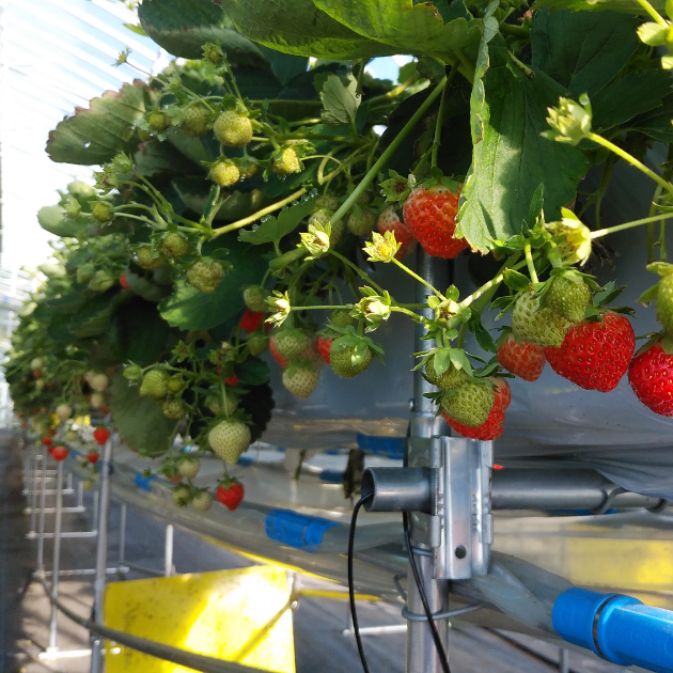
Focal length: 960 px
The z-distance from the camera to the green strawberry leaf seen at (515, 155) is 368 millimetres.
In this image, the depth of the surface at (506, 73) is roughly 386 millimetres.
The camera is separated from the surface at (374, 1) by 345 millimetres.
